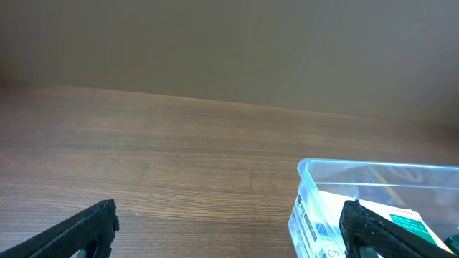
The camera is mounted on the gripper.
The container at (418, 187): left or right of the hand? Right.
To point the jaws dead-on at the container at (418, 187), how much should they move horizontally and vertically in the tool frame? Right by 0.247 m and down by 0.128 m.
